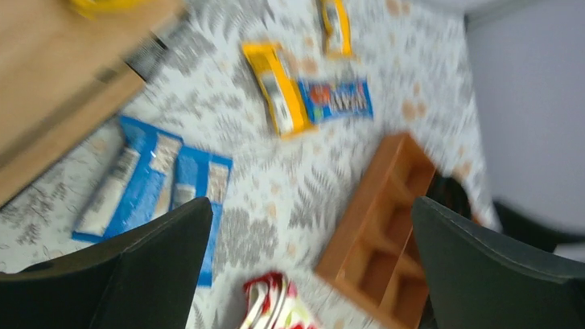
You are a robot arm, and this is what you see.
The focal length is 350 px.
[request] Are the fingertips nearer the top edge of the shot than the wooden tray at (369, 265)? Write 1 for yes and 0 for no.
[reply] 1.
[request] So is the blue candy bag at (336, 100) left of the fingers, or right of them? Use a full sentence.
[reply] To bring the tool in line with the blue candy bag at (336, 100), nudge it right.
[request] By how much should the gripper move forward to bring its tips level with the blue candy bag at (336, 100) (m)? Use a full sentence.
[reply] Counting only the direction the gripper points, the blue candy bag at (336, 100) is ahead of the jaw tips by 0.303 m.
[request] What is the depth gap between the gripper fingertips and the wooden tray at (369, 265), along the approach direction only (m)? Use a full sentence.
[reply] Moving straight along its axis, the tool tip reaches the level of the wooden tray at (369, 265) after 0.127 m.
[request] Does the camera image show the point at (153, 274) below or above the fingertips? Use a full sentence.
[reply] The point at (153, 274) appears below the fingertips in the camera image.
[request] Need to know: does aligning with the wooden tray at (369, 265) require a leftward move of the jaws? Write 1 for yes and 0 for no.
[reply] 0
